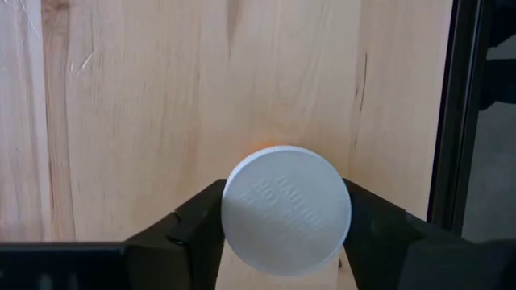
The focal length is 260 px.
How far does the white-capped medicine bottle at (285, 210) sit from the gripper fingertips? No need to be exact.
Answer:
1 in
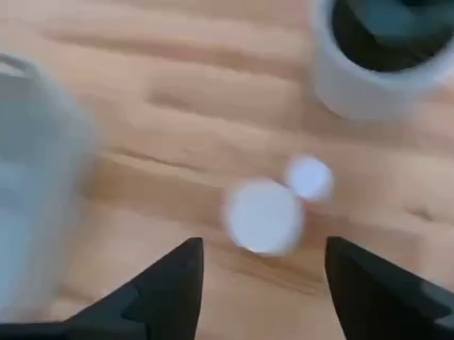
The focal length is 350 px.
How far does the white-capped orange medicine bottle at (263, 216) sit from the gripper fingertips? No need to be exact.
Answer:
4 in
